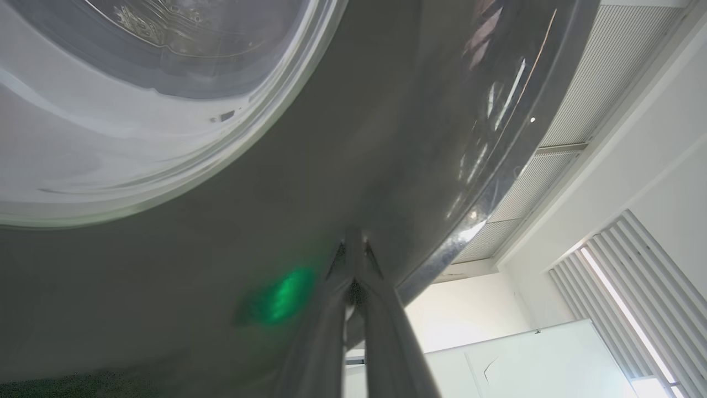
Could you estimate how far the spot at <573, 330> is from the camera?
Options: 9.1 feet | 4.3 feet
4.3 feet
